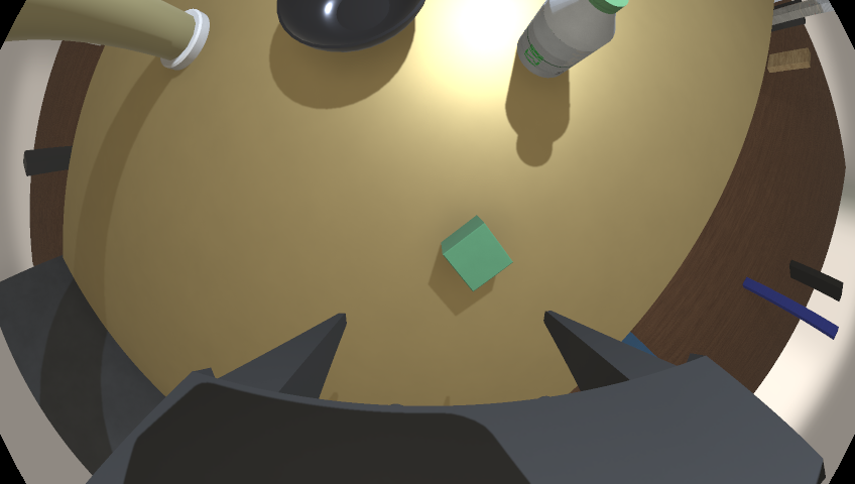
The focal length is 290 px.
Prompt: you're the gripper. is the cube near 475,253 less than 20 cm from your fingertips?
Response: yes

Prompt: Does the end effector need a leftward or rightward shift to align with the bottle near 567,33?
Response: Right, judging by the image.

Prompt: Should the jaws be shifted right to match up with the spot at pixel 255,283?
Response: no

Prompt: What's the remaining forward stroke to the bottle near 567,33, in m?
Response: Looks like 0.057 m.

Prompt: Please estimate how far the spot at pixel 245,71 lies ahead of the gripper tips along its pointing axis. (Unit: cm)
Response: Approximately 15.9 cm.

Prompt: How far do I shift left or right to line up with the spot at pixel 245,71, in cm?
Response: 22.4 cm to the left or so.

